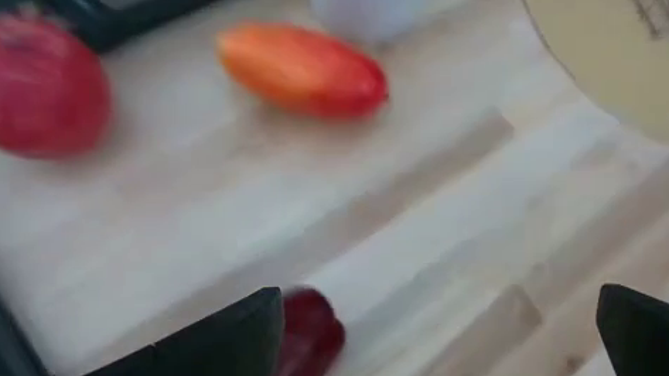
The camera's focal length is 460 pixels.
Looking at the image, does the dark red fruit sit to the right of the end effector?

No

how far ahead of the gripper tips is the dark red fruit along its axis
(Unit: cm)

13.1

